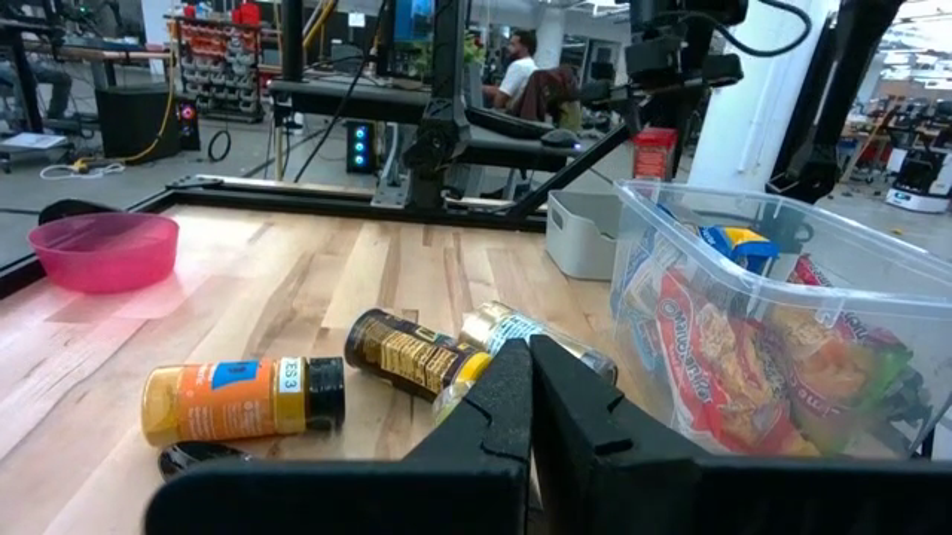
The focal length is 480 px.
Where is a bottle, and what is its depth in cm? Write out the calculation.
Position in the image: (269, 396)
Endpoints: (239, 361), (246, 438)
Apparent size = √((246 − 239)² + (438 − 361)²) = 77 px
Actual size ≈ 4.6 cm
Distance = focal length × actual size / apparent size = 480 × 4.6 / 77 = 28.7 cm
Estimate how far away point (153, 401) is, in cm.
26.8
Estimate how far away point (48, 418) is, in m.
0.304
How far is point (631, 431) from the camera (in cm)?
6.3
